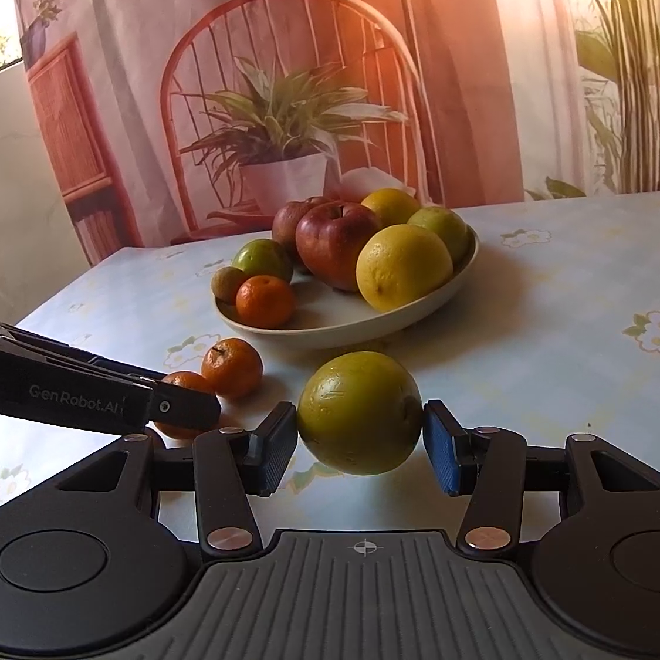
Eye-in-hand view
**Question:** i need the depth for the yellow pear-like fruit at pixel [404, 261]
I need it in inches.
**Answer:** The camera is 9.5 in from the yellow pear-like fruit at pixel [404, 261].

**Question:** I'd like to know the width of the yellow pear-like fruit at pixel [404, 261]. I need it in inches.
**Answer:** Something like 2.2 in.

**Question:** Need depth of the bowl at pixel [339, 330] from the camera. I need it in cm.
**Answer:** It's roughly 23.5 cm from the lens.

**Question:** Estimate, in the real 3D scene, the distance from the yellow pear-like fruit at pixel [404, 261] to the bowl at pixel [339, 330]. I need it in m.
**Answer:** They're about 0.052 m apart.

